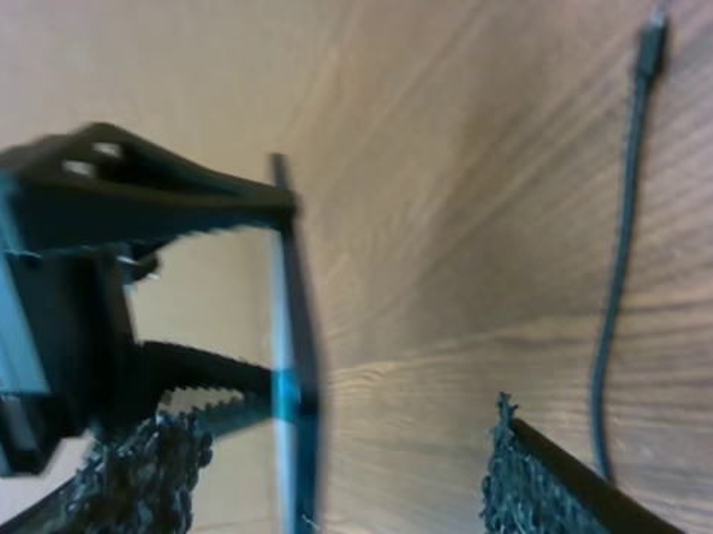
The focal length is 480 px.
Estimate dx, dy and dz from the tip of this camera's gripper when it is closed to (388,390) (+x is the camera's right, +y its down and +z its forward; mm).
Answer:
(31, 78, 344)

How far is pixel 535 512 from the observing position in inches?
3.07

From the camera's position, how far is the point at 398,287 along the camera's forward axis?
0.420m

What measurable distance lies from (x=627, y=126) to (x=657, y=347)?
0.328 ft

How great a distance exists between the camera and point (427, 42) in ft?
1.235

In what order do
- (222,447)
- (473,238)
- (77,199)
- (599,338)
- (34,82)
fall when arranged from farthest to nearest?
(222,447), (34,82), (473,238), (599,338), (77,199)

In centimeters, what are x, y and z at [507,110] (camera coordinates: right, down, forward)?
(9.2, -9.6, 29.5)

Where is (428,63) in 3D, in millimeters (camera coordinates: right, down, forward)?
(56, -159, 374)

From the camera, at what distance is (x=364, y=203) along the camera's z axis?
1.595 feet

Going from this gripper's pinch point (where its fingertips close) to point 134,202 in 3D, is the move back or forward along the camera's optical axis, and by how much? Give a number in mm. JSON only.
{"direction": "forward", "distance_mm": 34}

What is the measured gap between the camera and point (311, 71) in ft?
2.046

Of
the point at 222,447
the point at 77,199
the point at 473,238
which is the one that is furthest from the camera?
the point at 222,447

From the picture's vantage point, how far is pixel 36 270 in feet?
0.436

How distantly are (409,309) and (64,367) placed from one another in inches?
11.39

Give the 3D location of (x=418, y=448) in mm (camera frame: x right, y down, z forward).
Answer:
(50, 148, 393)

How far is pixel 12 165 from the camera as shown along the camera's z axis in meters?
0.119

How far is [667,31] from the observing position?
204 millimetres

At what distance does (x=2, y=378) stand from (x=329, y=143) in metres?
0.481

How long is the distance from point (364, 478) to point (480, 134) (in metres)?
0.357

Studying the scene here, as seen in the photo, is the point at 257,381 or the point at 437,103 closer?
the point at 257,381

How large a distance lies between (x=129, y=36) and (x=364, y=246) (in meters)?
0.362

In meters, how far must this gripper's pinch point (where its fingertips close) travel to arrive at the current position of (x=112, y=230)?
0.085

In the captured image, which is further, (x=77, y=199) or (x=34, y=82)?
(x=34, y=82)

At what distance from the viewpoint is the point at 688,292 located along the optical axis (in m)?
0.197

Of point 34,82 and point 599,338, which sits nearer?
point 599,338

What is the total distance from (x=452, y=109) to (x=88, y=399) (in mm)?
290

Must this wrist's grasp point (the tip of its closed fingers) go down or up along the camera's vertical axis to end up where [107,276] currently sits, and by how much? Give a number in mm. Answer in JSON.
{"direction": "up", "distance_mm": 31}
